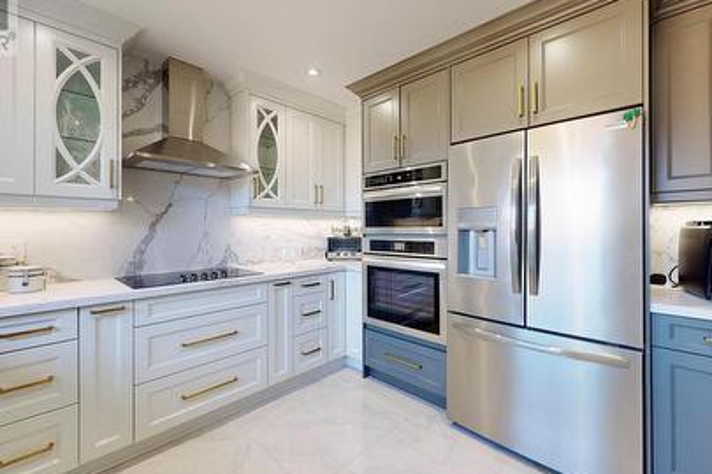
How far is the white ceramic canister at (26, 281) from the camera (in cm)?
172.0
